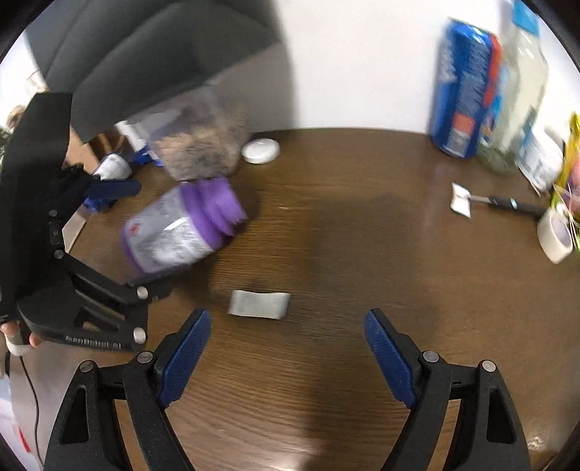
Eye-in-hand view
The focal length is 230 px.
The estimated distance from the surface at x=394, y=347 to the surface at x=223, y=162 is twenty-three centimetres.
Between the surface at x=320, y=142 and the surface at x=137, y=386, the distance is twenty-seven centimetres.
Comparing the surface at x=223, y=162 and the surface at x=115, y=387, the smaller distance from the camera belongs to the surface at x=115, y=387.
